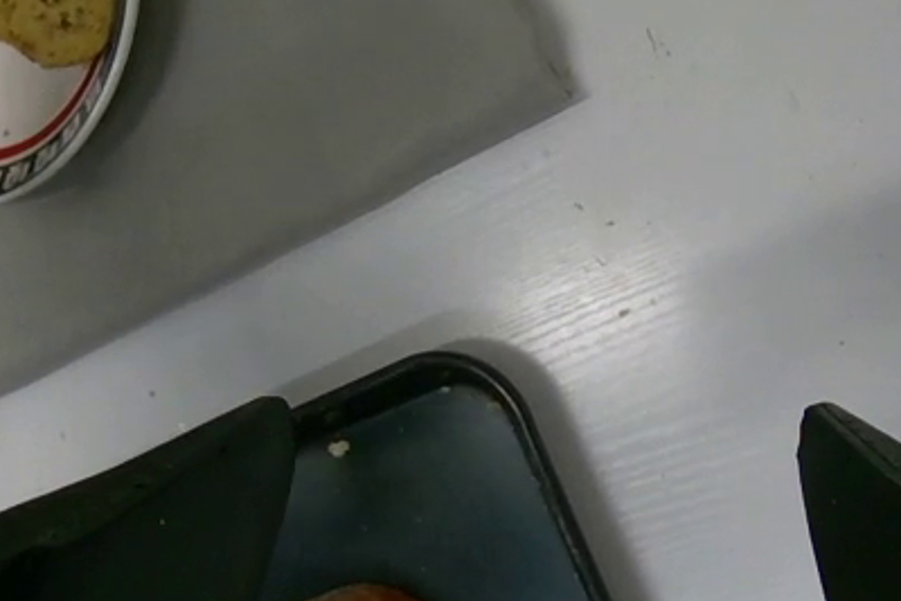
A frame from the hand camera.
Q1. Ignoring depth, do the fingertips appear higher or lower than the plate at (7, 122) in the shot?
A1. Lower

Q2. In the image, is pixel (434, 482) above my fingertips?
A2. No

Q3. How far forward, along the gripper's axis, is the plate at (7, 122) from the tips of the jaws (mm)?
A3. 231 mm

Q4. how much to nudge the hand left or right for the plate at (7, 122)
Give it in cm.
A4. Left: 24.9 cm

